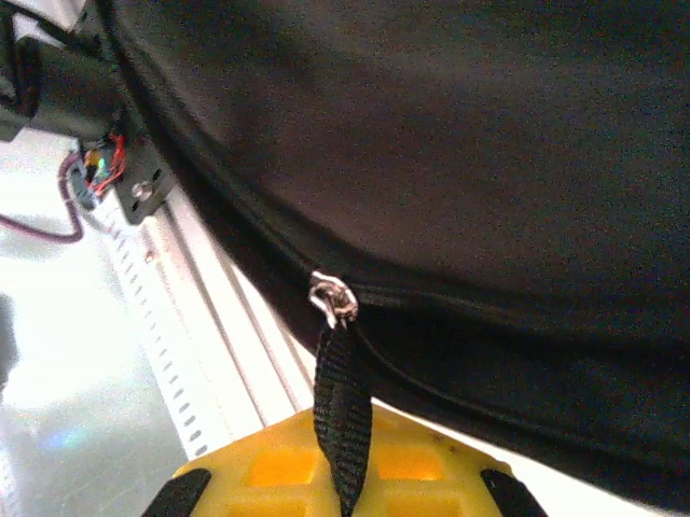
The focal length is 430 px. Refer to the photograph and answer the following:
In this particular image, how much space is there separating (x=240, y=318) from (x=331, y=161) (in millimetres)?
113

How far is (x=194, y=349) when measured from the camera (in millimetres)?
295

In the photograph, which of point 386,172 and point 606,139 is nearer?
point 606,139

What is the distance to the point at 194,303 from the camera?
29.4cm

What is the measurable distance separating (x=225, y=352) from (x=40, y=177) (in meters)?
0.322

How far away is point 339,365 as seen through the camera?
0.312 ft

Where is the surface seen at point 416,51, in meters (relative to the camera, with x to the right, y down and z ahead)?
(0.035, -0.104, 0.207)

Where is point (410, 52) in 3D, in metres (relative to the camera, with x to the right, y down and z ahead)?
(0.032, -0.105, 0.209)

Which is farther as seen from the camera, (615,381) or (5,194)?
(5,194)

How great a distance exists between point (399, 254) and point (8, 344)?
517mm

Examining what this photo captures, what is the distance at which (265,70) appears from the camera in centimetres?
26.3

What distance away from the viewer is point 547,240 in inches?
6.93

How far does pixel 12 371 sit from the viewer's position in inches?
19.18

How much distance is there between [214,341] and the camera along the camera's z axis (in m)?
0.283

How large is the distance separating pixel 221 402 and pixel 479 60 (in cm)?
24.9

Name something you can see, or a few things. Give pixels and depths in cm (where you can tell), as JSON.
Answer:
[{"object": "silver slider", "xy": [332, 298]}, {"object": "rail", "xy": [205, 355], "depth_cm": 28.8}]

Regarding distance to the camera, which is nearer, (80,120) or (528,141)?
(528,141)

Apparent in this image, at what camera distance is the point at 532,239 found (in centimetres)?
17.9
